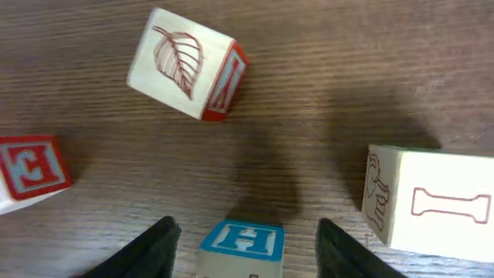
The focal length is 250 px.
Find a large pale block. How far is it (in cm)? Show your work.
Location: (432, 204)
Opposite edges: (426, 253), (433, 151)
Size in pixels = sqrt((433 - 426)^2 + (253 - 151)^2) = 102 px
Real size ≈ 3.1 cm
Distance = focal length * real size / size in pixels = 250 * 3.1 / 102 = 7.6 cm
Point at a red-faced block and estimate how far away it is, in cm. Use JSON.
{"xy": [27, 170], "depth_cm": 11.3}
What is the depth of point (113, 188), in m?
0.131
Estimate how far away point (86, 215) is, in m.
0.134
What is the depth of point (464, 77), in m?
0.101
